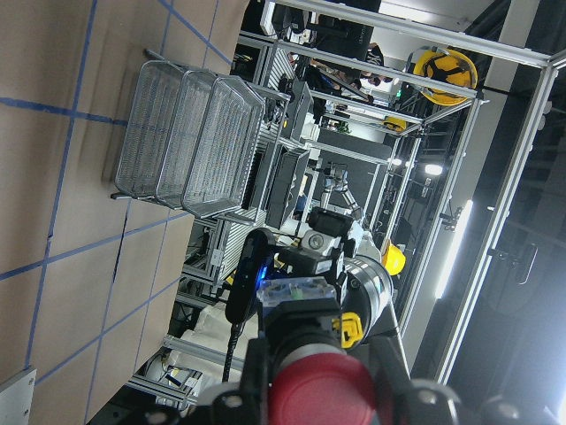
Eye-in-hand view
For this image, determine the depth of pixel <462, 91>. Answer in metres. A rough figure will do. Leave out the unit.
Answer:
1.82
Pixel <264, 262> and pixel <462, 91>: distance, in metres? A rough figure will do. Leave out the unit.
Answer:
1.77
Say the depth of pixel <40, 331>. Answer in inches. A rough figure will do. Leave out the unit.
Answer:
27
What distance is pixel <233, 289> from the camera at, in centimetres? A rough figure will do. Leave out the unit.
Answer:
36
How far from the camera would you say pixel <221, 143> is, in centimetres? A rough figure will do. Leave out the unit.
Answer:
89
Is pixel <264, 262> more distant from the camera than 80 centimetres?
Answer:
No
